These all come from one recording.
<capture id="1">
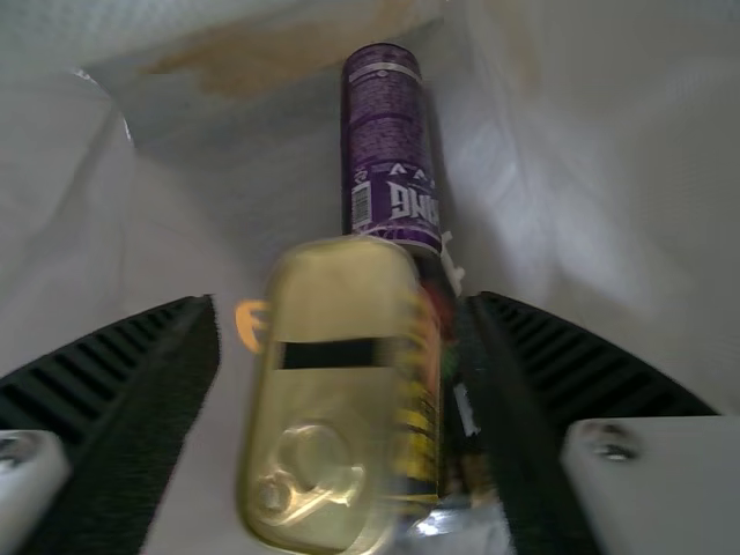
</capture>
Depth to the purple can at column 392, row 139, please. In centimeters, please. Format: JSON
{"result_cm": 25.4}
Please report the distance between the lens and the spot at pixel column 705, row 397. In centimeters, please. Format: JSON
{"result_cm": 21.6}
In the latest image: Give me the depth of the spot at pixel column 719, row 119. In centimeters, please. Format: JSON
{"result_cm": 25.0}
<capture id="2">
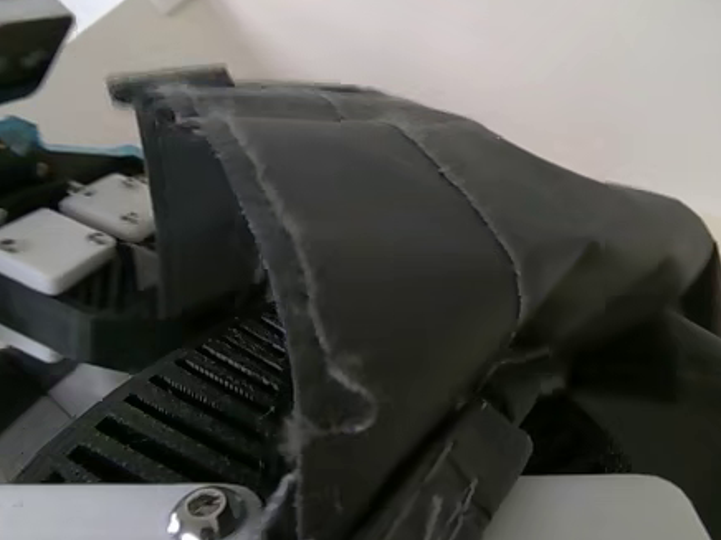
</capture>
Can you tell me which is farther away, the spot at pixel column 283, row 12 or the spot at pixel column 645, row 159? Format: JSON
{"result": "spot at pixel column 283, row 12"}
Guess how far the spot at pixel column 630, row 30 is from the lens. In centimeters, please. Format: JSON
{"result_cm": 51.1}
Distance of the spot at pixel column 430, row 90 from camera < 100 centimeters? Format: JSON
{"result": true}
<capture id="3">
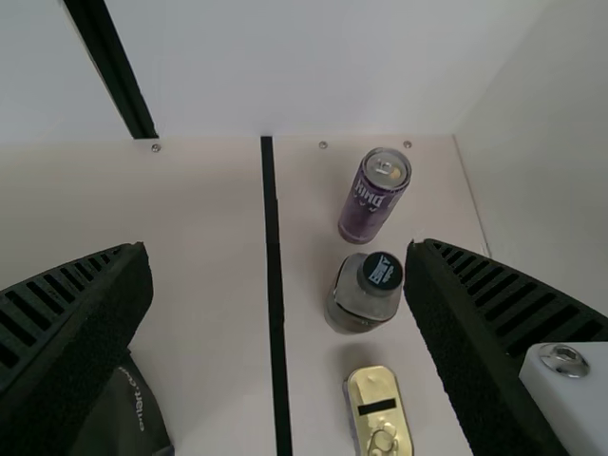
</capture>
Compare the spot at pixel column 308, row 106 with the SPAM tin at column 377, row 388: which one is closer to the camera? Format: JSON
{"result": "SPAM tin at column 377, row 388"}
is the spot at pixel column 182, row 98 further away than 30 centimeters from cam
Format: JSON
{"result": true}
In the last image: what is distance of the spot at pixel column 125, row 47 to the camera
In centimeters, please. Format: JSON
{"result_cm": 42.7}
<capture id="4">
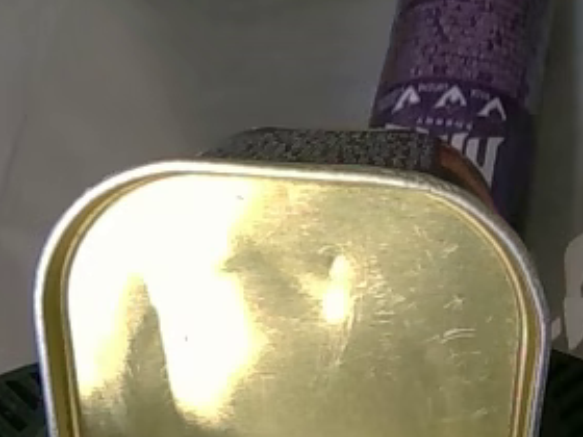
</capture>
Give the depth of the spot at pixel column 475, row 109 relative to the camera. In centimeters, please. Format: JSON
{"result_cm": 24.1}
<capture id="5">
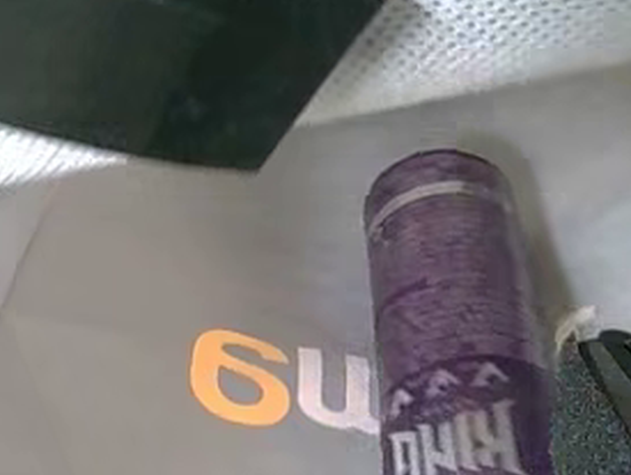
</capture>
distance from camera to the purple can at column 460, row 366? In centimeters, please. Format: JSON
{"result_cm": 25.5}
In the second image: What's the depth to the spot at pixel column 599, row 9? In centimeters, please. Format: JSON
{"result_cm": 51.7}
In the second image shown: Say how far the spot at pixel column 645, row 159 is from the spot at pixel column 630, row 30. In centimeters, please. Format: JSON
{"result_cm": 13.8}
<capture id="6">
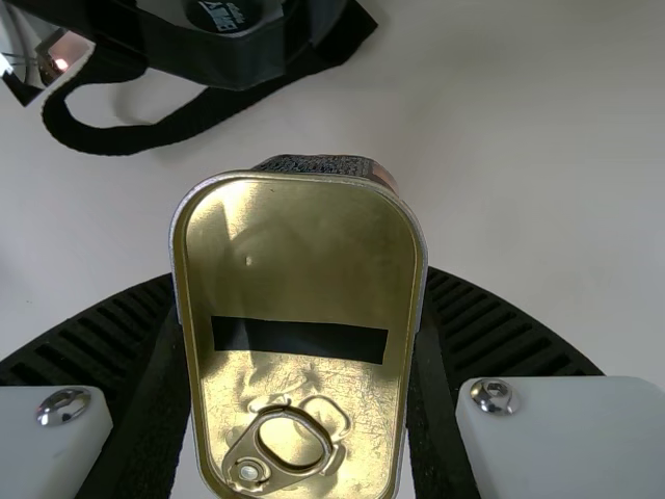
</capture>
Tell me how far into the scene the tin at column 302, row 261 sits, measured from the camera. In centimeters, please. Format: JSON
{"result_cm": 9.0}
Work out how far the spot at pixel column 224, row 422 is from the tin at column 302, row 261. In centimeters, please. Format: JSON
{"result_cm": 4.6}
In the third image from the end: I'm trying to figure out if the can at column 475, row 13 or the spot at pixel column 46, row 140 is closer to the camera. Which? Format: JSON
{"result": "can at column 475, row 13"}
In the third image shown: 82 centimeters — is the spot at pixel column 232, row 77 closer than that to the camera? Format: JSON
{"result": true}
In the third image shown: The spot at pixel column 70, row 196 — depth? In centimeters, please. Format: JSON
{"result_cm": 51.7}
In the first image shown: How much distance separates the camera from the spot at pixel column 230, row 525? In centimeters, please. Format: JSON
{"result_cm": 23.6}
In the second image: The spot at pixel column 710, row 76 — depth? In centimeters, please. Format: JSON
{"result_cm": 49.4}
